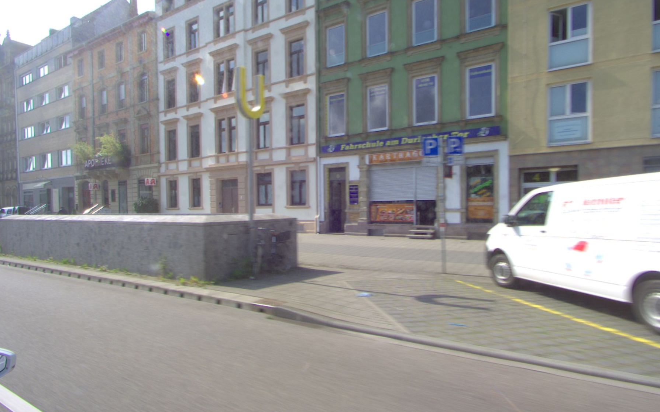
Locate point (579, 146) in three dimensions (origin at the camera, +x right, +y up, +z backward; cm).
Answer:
(902, 206, -1296)

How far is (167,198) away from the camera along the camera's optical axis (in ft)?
89.6

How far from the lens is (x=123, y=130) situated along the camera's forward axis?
2983cm

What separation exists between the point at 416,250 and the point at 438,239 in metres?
3.19

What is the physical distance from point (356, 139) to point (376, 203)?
518cm

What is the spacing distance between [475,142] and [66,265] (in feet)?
48.5

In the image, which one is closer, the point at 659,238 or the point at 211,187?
the point at 659,238

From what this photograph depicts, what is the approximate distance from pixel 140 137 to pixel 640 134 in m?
30.6

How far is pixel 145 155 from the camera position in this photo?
1096 inches

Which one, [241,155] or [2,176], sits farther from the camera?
[2,176]

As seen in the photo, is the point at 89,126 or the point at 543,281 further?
the point at 89,126

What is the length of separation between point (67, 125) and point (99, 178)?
774 centimetres

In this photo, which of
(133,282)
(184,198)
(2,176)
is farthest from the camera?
(2,176)

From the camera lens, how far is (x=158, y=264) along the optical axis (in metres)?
8.11

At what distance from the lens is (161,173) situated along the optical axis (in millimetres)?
26706

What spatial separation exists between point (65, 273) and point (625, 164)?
17512 millimetres

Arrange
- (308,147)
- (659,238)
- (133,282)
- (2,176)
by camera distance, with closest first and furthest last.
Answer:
(659,238)
(133,282)
(308,147)
(2,176)

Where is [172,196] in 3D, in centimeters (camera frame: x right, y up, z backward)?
(-1136, 64, -2633)

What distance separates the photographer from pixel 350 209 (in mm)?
18297

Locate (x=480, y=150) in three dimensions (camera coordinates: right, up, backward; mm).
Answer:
(6243, 2213, -14955)

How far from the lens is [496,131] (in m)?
14.5

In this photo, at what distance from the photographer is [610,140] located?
40.9 feet

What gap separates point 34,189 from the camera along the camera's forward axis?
3948 cm
